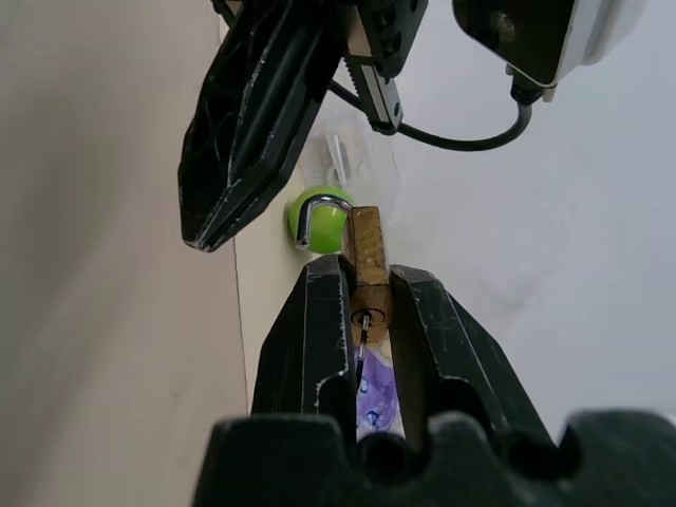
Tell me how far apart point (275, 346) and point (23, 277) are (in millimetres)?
159

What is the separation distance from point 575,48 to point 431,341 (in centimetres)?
9.1

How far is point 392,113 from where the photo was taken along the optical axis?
148 millimetres

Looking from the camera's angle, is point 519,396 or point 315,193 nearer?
point 519,396

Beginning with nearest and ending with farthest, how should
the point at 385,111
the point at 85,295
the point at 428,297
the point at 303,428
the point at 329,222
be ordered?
the point at 303,428 → the point at 428,297 → the point at 385,111 → the point at 85,295 → the point at 329,222

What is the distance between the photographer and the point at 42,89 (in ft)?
0.642

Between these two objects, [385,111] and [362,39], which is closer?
[362,39]

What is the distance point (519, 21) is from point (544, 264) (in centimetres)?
52.0

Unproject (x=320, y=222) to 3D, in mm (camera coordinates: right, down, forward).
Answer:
(-13, -29, 402)

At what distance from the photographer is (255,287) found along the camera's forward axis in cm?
35.5

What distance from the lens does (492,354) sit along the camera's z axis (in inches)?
2.65

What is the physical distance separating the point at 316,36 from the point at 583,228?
55.8 cm

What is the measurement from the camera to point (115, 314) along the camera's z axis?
212 millimetres

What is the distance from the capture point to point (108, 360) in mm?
205

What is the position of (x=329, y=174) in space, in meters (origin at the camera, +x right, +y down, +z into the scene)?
(-0.007, -0.097, 0.519)

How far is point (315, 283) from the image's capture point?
8.5 centimetres

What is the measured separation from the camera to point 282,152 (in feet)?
0.344
